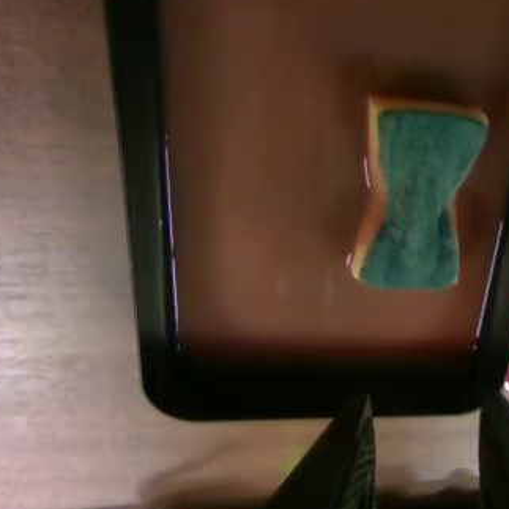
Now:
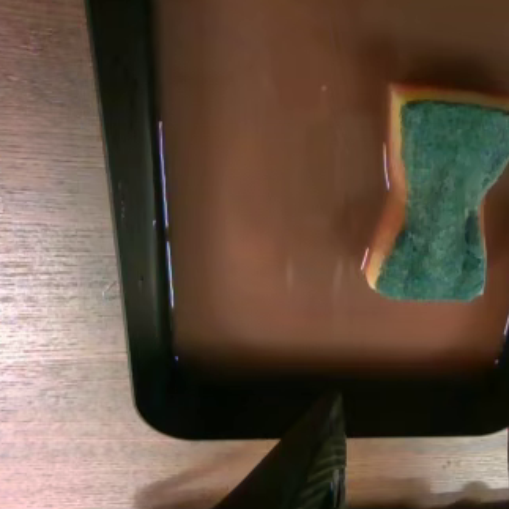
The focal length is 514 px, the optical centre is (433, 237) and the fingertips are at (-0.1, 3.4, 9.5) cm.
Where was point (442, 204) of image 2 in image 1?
[415, 200]
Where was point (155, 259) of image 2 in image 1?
[161, 256]
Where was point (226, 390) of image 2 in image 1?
[225, 378]
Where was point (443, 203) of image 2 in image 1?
[416, 199]
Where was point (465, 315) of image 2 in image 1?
[443, 302]
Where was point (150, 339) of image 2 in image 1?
[157, 329]
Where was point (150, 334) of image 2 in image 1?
[157, 325]
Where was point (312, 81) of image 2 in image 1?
[299, 94]
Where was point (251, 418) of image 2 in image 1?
[249, 402]
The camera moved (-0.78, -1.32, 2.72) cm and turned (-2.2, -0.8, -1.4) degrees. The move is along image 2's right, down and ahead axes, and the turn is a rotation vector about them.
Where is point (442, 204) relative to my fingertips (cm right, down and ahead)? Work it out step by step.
Match in image 1: (415, 200)
Lens distortion: small
Corrected for the turn = (415, 200) rotated by (2.2, 0.8, 1.4) degrees = (423, 180)
Shift in y = 180 − 204 = -24 px
Pixels from centre = 180 − 237 = -57 px
Depth = (focal length × move down − pixels from centre × move ahead) / shift = (514 × (-1.32) − (-57) × 2.72) / (-24) = (-678.48 − (-155.04)) / (-24) = -523.44 / (-24) = 21.8 cm
Right of the camera = (x − centre x) × depth / focal length = (442 − 433) × 21.8 / 514 = 0.4 cm
Down from the camera = (y − centre y) × depth / focal length = (204 − 237) × 21.8 / 514 = -1.4 cm
From the fingertips = (right, down, depth) − fingertips = (0.4, -1.4, 21.8) − (-0.1, 3.4, 9.5) = (0.5, -4.8, 12.3) cm
Between the fingers? no
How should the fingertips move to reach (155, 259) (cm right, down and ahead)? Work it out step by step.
Match in image 1: (161, 256)
Lens distortion: small
Corrected for the turn = (161, 256) rotated by (2.2, 0.8, 1.4) degrees = (170, 230)
Shift in y = 230 − 259 = -29 px
Pixels from centre = 230 − 237 = -7 px
Depth = (focal length × move down − pixels from centre × move ahead) / shift = (514 × (-1.32) − (-7) × 2.72) / (-29) = (-678.48 − (-19.04)) / (-29) = -659.44 / (-29) = 22.7 cm
Right of the camera = (x − centre x) × depth / focal length = (155 − 433) × 22.7 / 514 = -12.3 cm
Down from the camera = (y − centre y) × depth / focal length = (259 − 237) × 22.7 / 514 = 1.0 cm
From the fingertips = (right, down, depth) − fingertips = (-12.3, 1.0, 22.7) − (-0.1, 3.4, 9.5) = (-12.2, -2.4, 13.2) cm
Between the fingers? no
